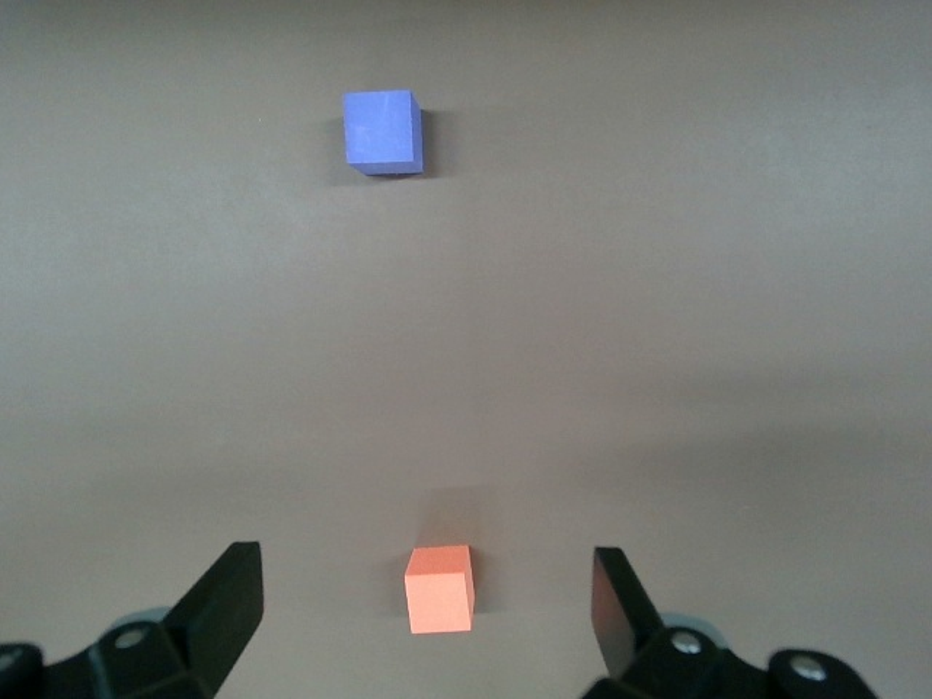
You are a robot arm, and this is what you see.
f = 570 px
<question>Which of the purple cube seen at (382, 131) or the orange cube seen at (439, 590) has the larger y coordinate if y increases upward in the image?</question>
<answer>the purple cube</answer>
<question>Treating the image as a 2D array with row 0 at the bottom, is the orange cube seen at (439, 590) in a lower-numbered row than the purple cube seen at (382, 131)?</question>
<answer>yes</answer>
